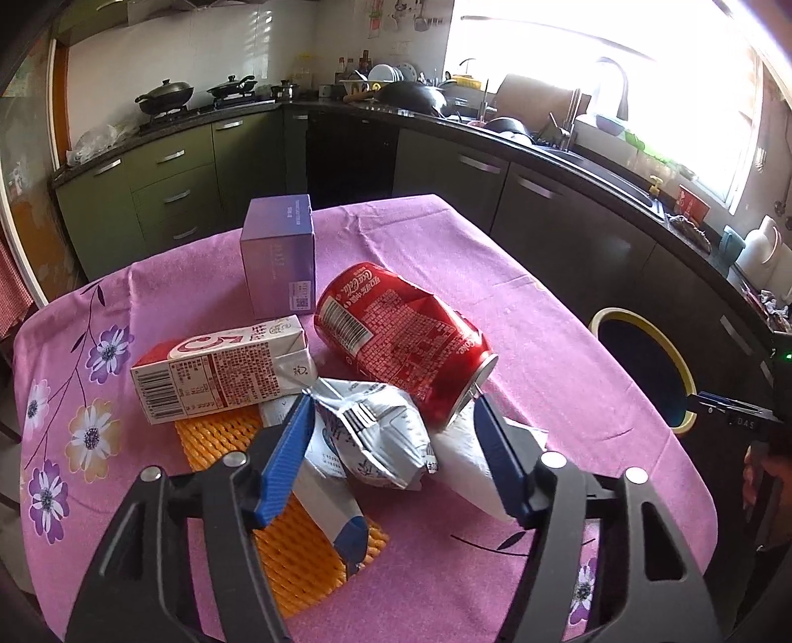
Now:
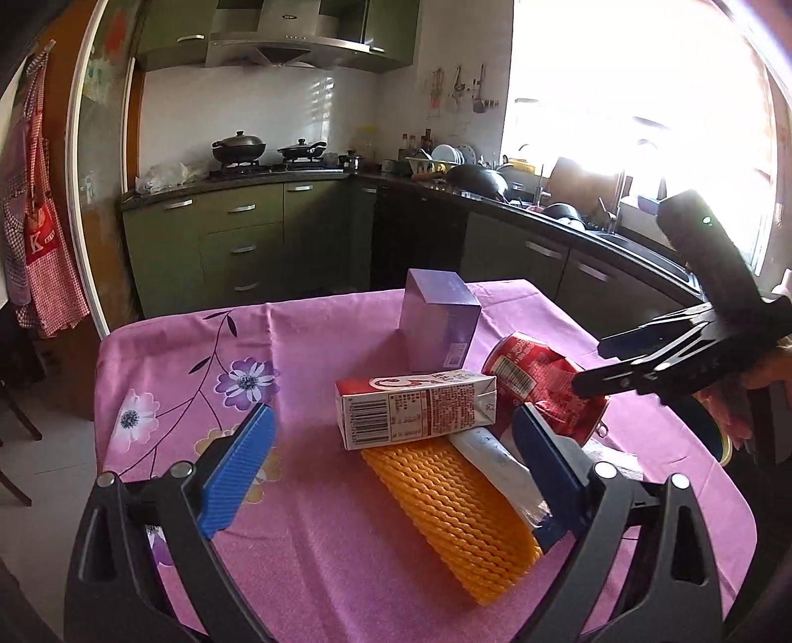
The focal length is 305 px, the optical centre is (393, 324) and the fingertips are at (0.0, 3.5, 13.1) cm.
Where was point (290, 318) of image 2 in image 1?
[148, 276]
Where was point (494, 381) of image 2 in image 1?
[303, 335]
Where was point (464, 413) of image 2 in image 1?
[261, 380]
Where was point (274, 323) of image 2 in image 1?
[135, 285]
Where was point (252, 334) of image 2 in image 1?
[117, 300]
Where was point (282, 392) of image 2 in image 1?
[132, 359]
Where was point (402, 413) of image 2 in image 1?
[187, 383]
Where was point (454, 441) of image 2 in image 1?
[261, 413]
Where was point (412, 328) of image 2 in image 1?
[248, 269]
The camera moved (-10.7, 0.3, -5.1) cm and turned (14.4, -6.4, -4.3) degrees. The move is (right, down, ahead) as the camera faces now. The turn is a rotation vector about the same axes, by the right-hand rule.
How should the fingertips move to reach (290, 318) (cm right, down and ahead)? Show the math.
Match in image 1: (148, 276)
Lens distortion: too large to triangulate
Depth ≈ 31.8 cm
Right of the camera ≈ -11.2 cm
Down from the camera ≈ -0.7 cm
From the fingertips = (right, down, depth) - fingertips = (-11.2, -0.7, 31.8) - (0.0, 3.5, 13.1) = (-11.2, -4.2, 18.7) cm
Would closing now pinch that exact spot? no
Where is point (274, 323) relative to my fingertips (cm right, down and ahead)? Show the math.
Match in image 1: (135, 285)
Lens distortion: too large to triangulate
Depth ≈ 31.0 cm
Right of the camera ≈ -12.7 cm
Down from the camera ≈ -0.1 cm
From the fingertips = (right, down, depth) - fingertips = (-12.7, -0.1, 31.0) - (0.0, 3.5, 13.1) = (-12.7, -3.6, 17.9) cm
Would closing now pinch that exact spot? no
